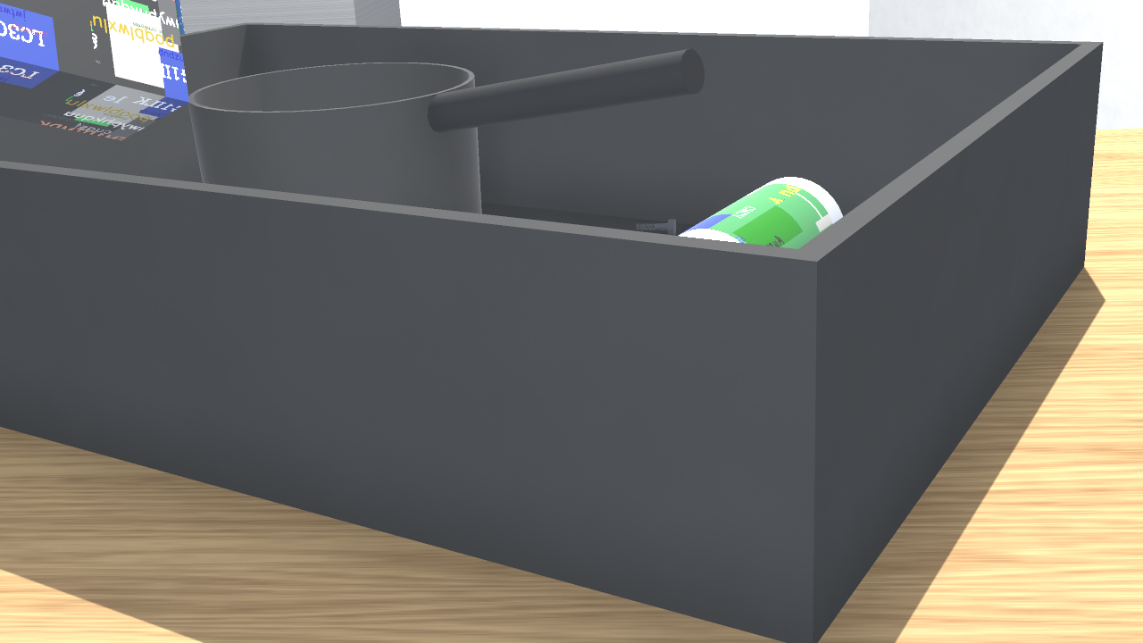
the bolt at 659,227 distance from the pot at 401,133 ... 6.7 in
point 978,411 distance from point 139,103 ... 19.1 in
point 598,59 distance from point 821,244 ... 18.7 in
